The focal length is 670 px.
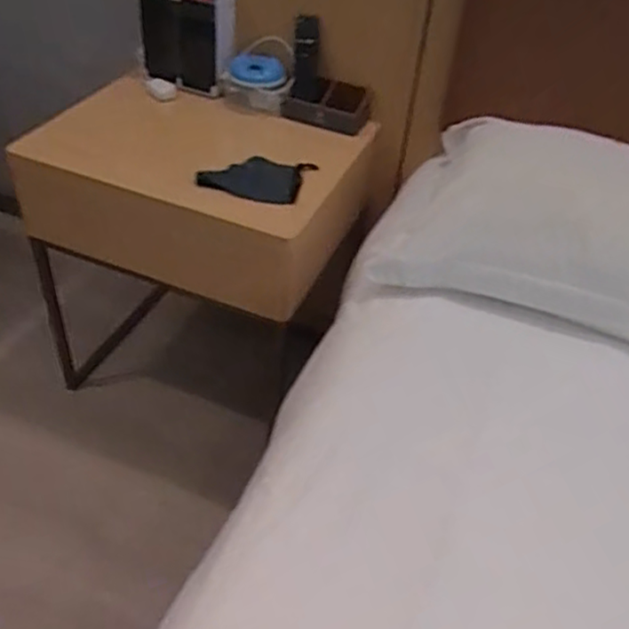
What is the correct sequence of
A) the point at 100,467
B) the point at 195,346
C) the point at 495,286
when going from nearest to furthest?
the point at 495,286 < the point at 100,467 < the point at 195,346

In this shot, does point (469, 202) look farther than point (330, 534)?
Yes

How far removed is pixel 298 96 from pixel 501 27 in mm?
416

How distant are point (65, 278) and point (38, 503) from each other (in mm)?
515

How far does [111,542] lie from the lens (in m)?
1.35

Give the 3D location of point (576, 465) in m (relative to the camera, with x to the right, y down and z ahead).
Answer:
(0.275, 0.158, 0.707)

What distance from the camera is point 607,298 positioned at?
3.035 ft

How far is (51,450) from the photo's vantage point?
1461mm

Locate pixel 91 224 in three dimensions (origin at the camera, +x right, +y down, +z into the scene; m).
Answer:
(-0.393, -0.159, 1.170)

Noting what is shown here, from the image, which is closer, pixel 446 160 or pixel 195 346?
pixel 446 160

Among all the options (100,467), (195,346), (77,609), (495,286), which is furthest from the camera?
(195,346)

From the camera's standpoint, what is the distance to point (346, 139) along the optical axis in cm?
127.2

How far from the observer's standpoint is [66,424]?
1.51m

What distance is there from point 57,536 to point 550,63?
1.39 m

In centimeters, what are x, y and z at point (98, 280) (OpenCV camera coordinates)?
(-51.4, -8.1, 158.3)

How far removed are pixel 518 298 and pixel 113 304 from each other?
1.02m

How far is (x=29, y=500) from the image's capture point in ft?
4.53

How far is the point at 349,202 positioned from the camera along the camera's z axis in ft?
4.23

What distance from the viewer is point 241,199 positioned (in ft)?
3.51

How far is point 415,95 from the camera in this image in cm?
134.6

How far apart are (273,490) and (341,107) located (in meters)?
0.87

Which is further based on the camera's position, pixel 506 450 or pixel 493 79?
pixel 493 79

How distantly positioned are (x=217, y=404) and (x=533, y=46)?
1026mm
